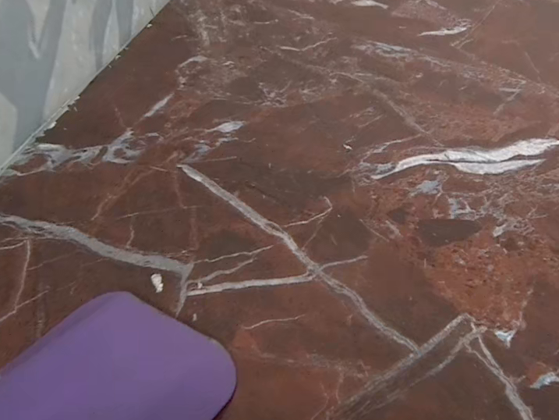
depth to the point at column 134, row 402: 184 mm
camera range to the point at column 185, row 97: 302 mm
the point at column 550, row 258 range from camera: 205 mm
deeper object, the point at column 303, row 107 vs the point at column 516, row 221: the point at column 303, row 107
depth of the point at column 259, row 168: 261 mm
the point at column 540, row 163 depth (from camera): 239 mm
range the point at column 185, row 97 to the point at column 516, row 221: 186 mm
